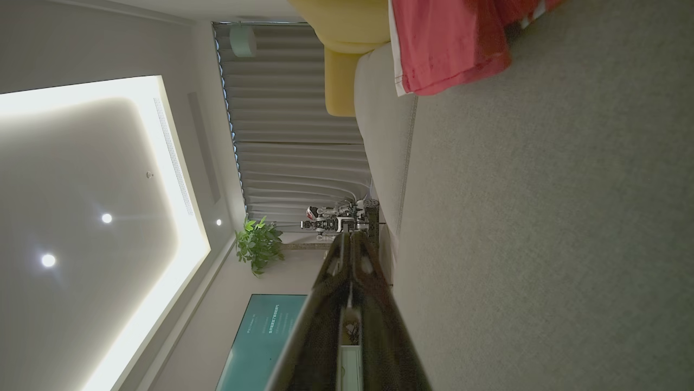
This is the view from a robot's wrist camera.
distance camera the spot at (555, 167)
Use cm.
Estimated at 15.5 cm.
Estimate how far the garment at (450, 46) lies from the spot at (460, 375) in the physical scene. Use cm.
Estimated: 30.3 cm.
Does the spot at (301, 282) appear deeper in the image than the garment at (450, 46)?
Yes
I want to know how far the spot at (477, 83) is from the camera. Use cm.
The spot at (477, 83) sits about 22.8 cm away.
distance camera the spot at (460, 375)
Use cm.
27.3 cm.
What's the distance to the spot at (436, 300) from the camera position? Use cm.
It's roughly 32.8 cm from the lens.
